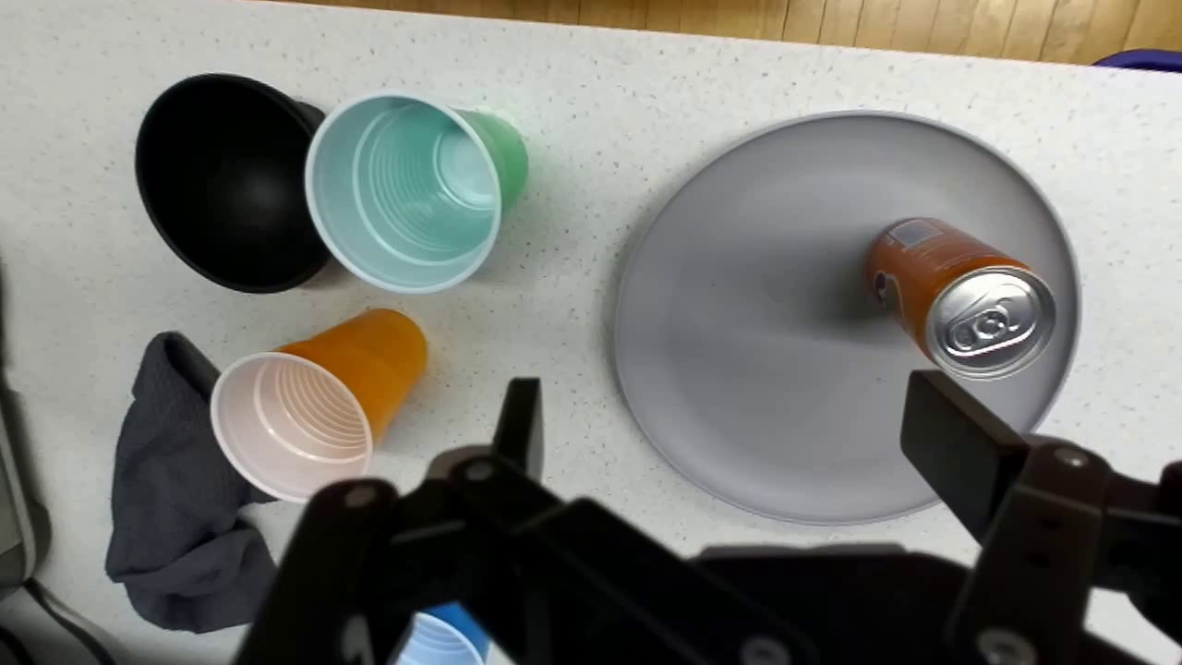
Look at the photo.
Which of the orange cup at x=306, y=400 or the can at x=966, y=296 could be slid left, as the camera sees it, without getting any closer to the other? Return JSON. Answer: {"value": "the orange cup"}
Imagine wiping the image blank with a sideways stroke beginning at the left border. Does the can at x=966, y=296 vanish ahead of the centre point? Return JSON. Answer: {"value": "no"}
